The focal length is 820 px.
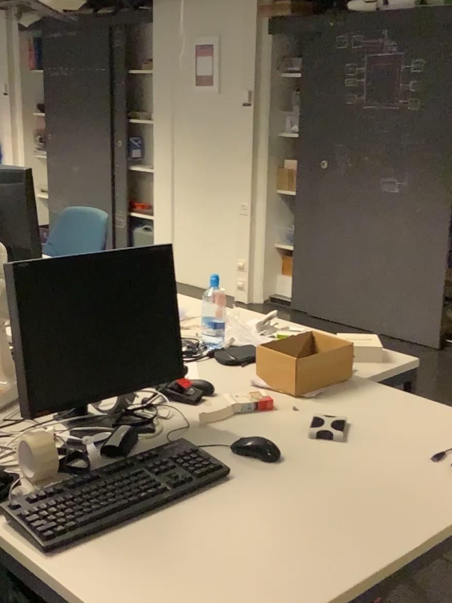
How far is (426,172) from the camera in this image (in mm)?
4944

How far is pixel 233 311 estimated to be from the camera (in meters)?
2.76

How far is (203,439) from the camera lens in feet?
6.30

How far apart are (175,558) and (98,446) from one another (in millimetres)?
469

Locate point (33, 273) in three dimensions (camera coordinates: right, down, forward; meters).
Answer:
(-0.42, -0.06, 1.77)

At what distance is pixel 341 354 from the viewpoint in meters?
2.33

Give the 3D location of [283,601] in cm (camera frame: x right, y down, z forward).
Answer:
(9, 48, 133)

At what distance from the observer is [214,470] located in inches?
68.0

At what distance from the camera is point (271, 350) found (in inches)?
91.2

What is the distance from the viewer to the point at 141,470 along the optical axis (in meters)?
1.69

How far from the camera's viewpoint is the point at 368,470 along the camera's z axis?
70.5 inches

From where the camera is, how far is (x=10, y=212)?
2.91 metres

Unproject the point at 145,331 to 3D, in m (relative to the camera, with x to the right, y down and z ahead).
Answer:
(-0.20, 0.07, 1.99)

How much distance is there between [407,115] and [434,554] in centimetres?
380
